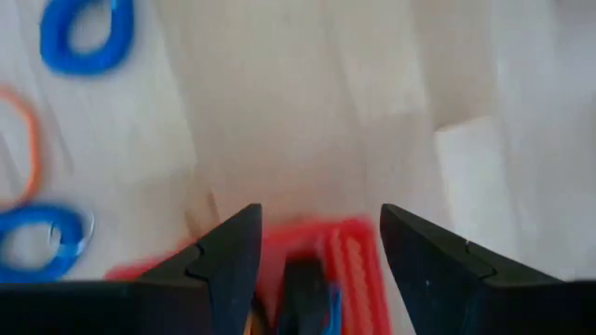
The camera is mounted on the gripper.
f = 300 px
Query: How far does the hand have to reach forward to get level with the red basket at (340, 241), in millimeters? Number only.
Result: 61
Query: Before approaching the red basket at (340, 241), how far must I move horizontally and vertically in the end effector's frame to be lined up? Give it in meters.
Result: right: 0.016, then down: 0.052
